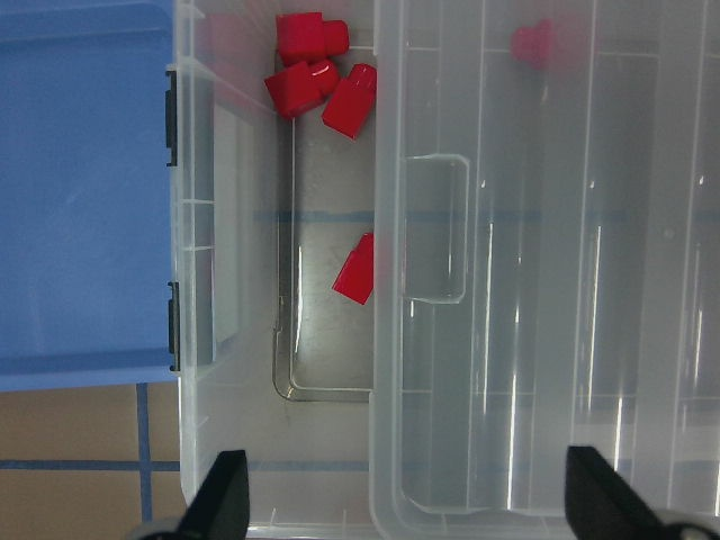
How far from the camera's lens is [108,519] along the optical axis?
49.1 cm

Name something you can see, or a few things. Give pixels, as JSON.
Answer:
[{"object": "lid", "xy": [536, 43]}]

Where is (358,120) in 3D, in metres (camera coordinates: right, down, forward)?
(-0.005, -0.117, 0.409)

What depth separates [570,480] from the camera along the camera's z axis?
0.14 metres

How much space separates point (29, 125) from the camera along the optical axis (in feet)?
1.48

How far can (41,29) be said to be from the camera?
440mm

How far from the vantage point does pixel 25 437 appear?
48.2 centimetres

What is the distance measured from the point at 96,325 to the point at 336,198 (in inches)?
9.69

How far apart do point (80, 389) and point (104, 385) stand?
0.02 metres

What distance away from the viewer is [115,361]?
46.2 cm

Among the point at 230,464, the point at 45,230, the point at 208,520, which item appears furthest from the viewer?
the point at 45,230

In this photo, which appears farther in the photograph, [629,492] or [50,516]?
[50,516]

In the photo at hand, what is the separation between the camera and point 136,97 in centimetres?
44.8

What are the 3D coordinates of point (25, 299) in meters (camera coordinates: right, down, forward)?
(-0.305, 0.028, 0.466)

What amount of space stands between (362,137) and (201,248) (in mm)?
215

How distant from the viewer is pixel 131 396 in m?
0.47
